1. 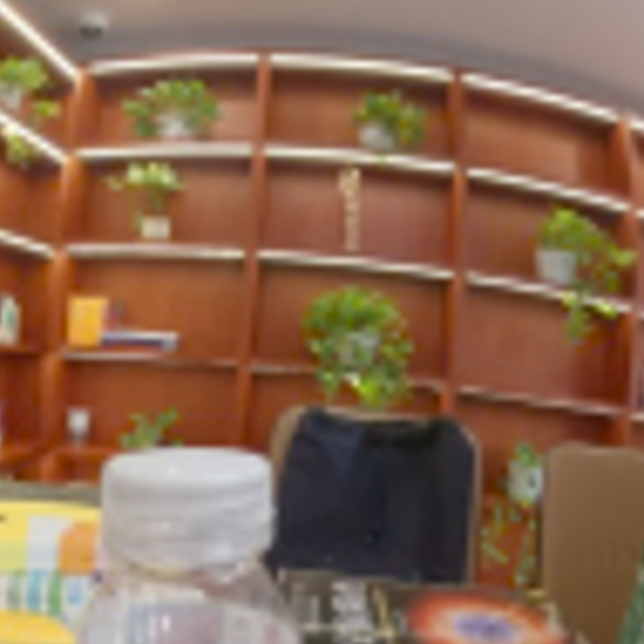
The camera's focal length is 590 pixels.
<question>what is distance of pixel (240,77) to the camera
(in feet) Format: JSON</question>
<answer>{"answer_ft": 8.2}</answer>
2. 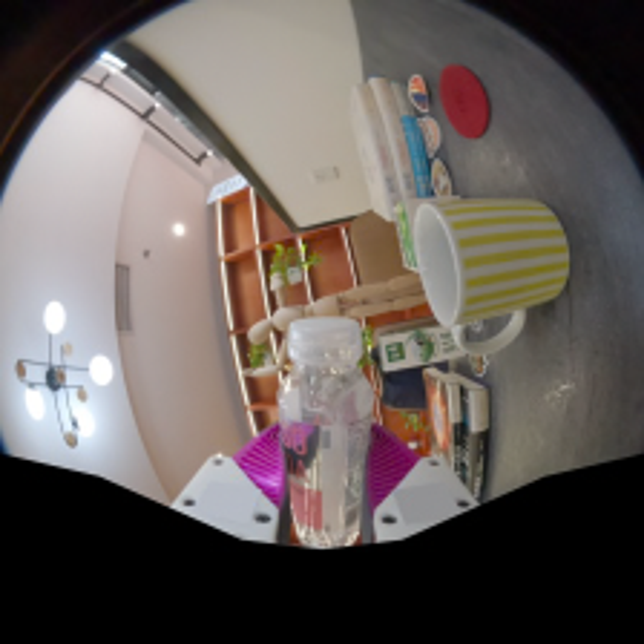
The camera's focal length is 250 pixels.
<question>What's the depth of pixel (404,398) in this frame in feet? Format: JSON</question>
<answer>{"answer_ft": 3.1}</answer>
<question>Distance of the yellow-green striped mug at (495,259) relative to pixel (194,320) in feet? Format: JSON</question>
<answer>{"answer_ft": 7.7}</answer>
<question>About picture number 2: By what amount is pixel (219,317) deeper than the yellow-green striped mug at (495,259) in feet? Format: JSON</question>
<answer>{"answer_ft": 7.9}</answer>
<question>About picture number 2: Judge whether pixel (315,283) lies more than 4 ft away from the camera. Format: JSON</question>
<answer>{"answer": true}</answer>
